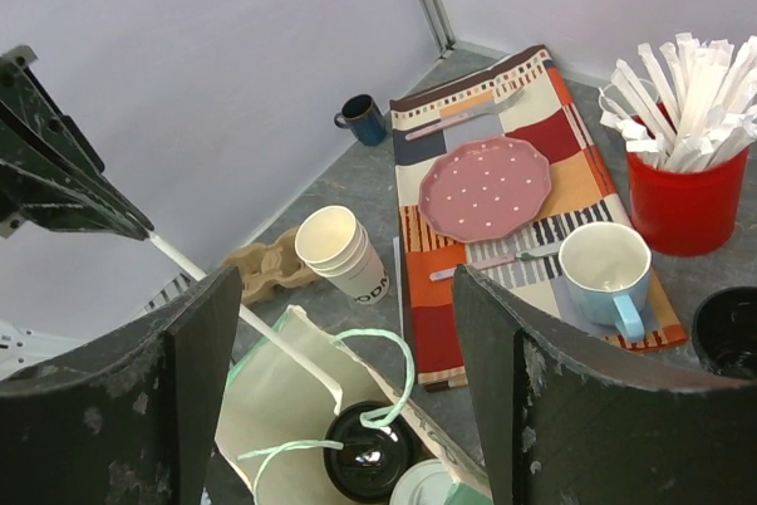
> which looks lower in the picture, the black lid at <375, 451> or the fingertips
the black lid at <375, 451>
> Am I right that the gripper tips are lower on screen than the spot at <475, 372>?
no
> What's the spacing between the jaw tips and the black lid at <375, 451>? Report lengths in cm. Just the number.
37.0
